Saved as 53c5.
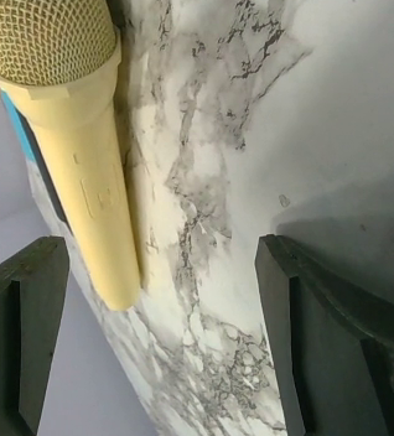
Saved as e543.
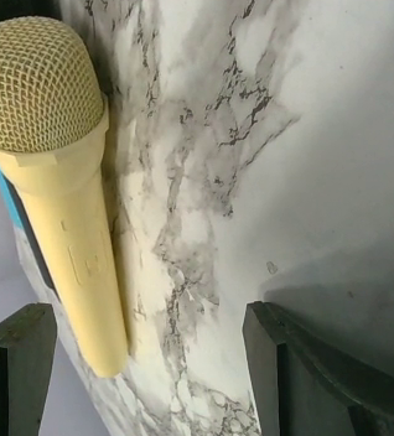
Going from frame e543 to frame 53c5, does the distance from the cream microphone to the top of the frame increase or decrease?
Decrease
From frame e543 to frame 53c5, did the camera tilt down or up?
Down
